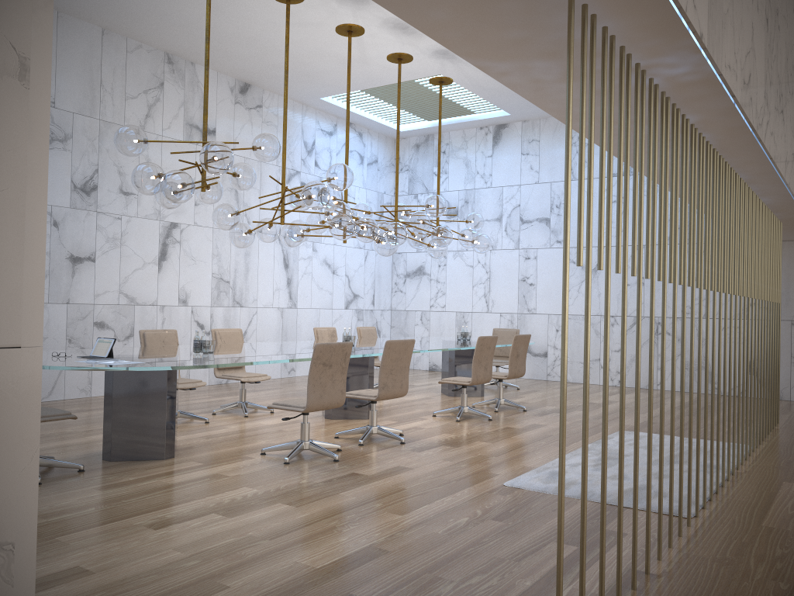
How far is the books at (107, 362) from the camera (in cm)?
518.7
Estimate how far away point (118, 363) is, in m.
5.134
